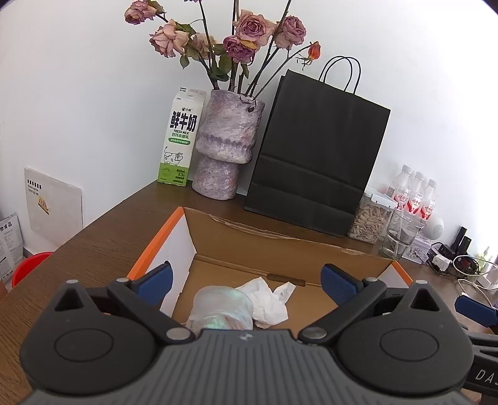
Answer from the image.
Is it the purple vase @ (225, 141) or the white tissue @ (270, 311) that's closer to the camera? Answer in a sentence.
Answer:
Of the white tissue @ (270, 311) and the purple vase @ (225, 141), the one nearer the lens is the white tissue.
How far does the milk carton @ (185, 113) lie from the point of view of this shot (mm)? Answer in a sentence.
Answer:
From the viewpoint of this photo, the milk carton @ (185, 113) is 476 mm away.
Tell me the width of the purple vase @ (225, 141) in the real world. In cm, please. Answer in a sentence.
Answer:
The real-world width of the purple vase @ (225, 141) is close to 12.6 cm.
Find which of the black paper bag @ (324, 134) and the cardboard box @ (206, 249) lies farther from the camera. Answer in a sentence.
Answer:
Looking at the black paper bag @ (324, 134) and the cardboard box @ (206, 249), the one further back is the black paper bag.
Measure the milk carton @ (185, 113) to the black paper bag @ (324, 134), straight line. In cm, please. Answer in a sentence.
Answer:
The 3D distance between the milk carton @ (185, 113) and the black paper bag @ (324, 134) comes to 30.6 cm.
